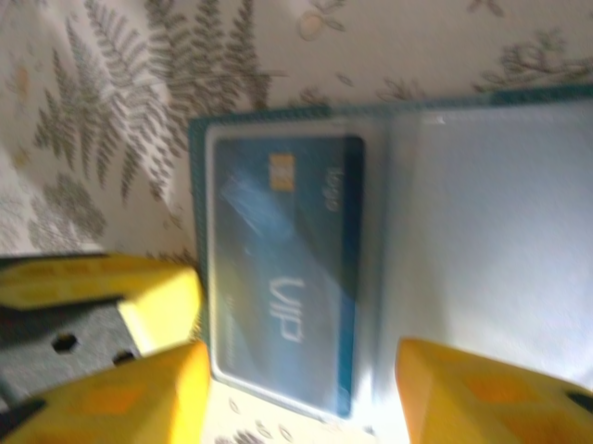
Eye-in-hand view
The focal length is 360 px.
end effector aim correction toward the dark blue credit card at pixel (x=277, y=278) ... 0.8 cm to the left, then 0.6 cm up
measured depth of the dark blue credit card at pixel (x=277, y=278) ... 11.6 cm
